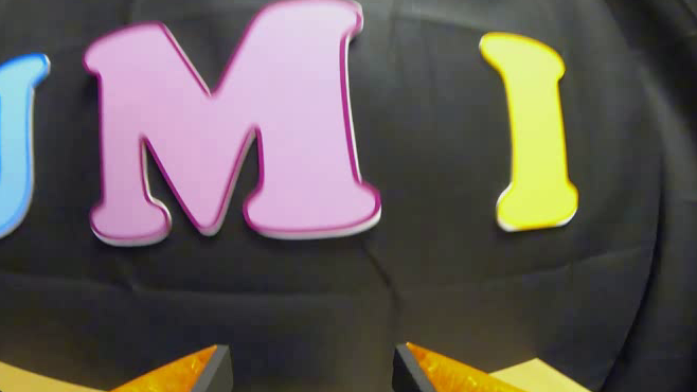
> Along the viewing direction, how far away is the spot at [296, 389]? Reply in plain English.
The range from the camera to the spot at [296, 389] is 40 centimetres.
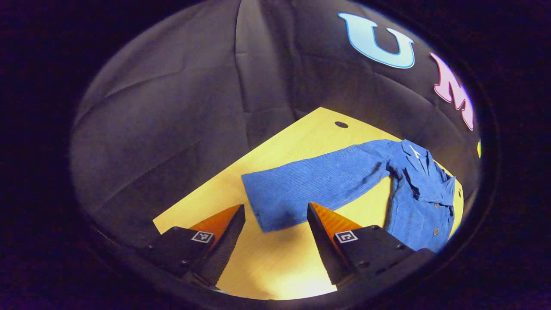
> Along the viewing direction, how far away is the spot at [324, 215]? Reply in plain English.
The range from the camera to the spot at [324, 215] is 11 centimetres.
